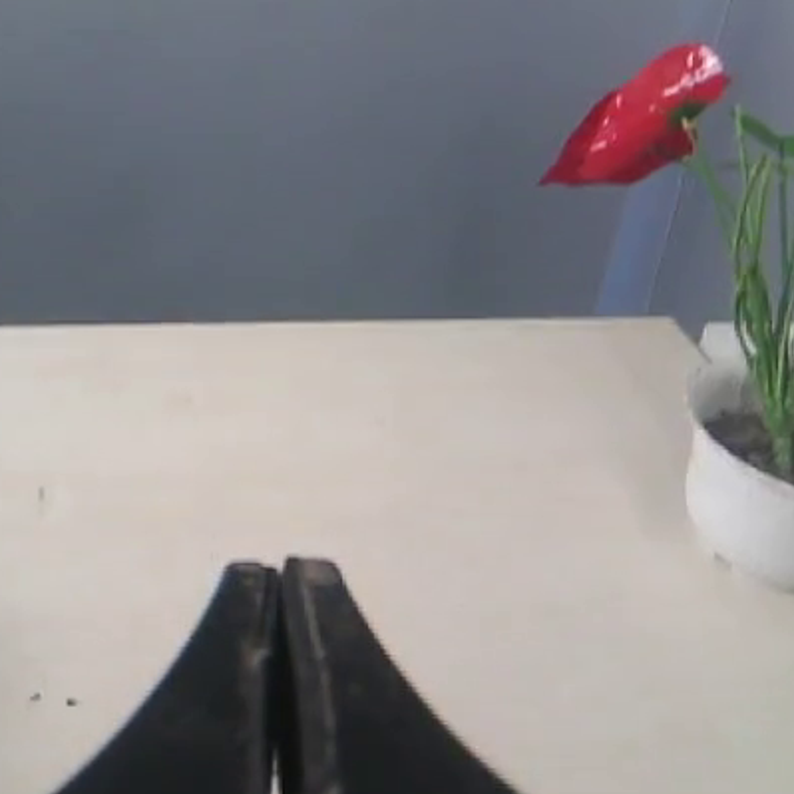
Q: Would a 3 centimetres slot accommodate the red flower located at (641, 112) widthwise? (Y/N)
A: N
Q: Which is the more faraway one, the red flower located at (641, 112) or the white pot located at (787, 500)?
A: the red flower
